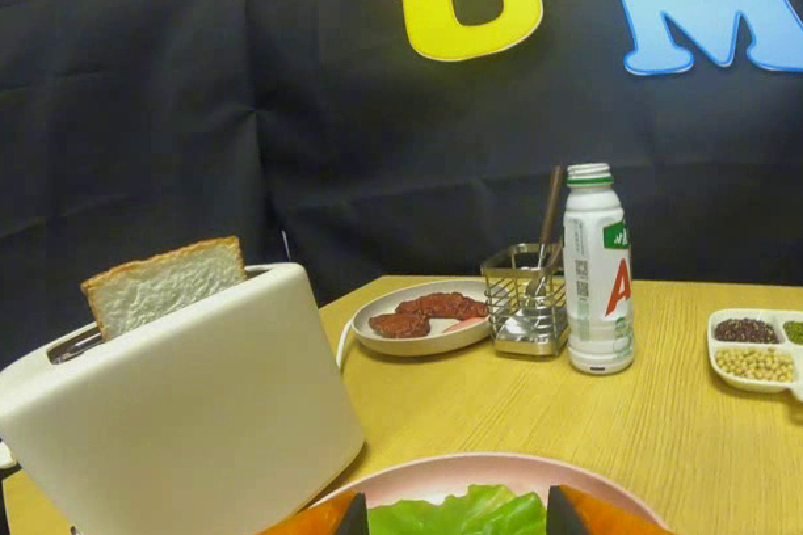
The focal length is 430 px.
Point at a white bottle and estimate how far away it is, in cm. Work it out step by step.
Location: (597, 272)
Edge pixels: (562, 271), (631, 267)
Apparent size = √((631 − 562)² + (271 − 267)²) = 69 px
True size ≈ 5.7 cm
Distance = focal length × true size ÷ apparent size = 430 × 5.7 ÷ 69 = 35.5 cm
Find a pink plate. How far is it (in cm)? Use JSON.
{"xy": [459, 471], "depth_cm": 24.4}
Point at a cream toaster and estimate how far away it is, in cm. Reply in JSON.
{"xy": [183, 416], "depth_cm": 17.8}
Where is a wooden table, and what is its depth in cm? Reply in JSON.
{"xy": [734, 455], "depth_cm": 23.3}
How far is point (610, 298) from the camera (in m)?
0.338
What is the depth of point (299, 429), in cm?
24.7
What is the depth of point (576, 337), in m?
0.372
